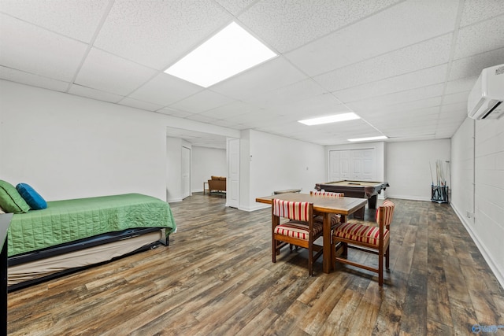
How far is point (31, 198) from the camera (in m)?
2.299
